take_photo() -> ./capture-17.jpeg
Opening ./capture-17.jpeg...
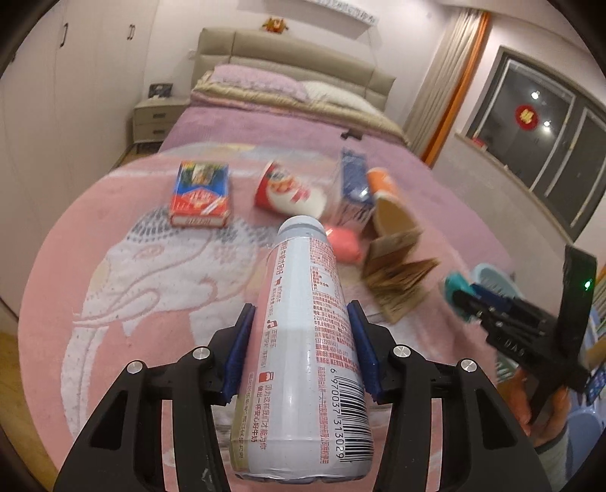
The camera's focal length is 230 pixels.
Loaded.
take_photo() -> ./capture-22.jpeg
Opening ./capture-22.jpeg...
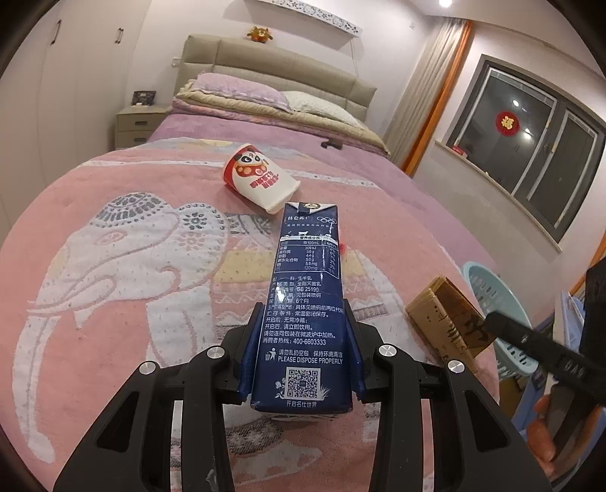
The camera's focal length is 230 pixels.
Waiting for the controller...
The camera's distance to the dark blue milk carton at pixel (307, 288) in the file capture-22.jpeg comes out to 0.105 meters.
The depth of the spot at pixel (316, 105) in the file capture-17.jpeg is 1.362 meters.
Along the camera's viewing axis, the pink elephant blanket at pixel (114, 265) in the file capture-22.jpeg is 0.127 meters out.
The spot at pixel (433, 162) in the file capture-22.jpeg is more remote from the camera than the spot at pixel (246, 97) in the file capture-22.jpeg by 0.753 meters.
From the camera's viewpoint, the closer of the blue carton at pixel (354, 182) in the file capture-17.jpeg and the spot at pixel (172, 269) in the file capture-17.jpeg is the spot at pixel (172, 269) in the file capture-17.jpeg.
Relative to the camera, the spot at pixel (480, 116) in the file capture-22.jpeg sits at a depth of 1.488 meters.
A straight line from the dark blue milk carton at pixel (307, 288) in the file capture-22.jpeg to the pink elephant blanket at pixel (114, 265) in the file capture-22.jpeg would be 0.140 meters long.
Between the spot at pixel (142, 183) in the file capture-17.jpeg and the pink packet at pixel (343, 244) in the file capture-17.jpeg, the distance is 0.247 meters.
